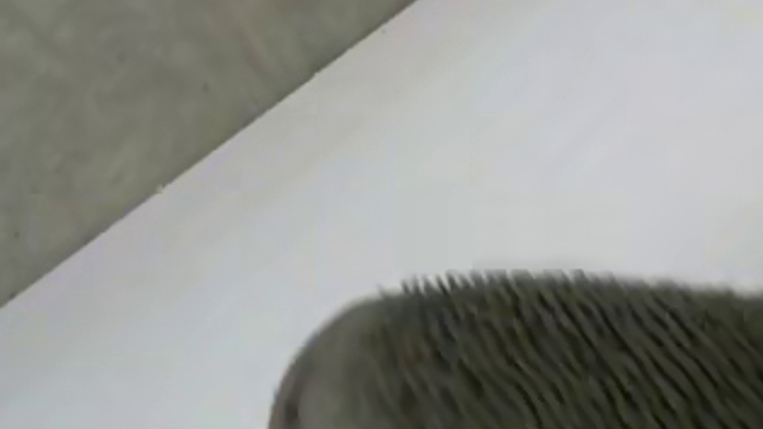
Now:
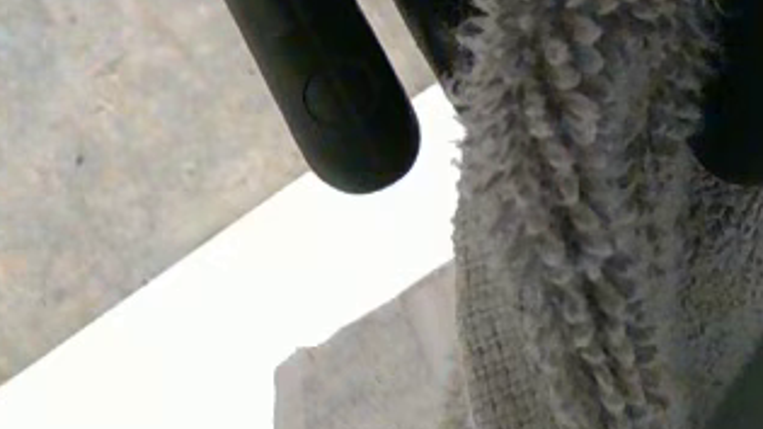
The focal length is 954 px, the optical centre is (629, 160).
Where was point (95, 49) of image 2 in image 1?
out of view
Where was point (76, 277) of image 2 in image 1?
out of view
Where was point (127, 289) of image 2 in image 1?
out of view
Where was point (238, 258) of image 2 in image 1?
[119, 265]
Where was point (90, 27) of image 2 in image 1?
out of view
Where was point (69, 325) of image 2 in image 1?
out of view
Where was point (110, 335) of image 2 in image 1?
out of view
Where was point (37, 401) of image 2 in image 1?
out of view
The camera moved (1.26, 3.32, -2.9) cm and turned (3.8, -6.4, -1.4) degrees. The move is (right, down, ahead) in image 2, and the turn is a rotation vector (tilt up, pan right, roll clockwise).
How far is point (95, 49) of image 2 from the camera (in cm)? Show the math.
Same point in image 1: out of view, so can't triangulate
Depth by eye ≈ 66.0 cm
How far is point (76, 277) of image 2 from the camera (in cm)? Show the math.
Same point in image 1: out of view, so can't triangulate
Depth by eye ≈ 67.2 cm
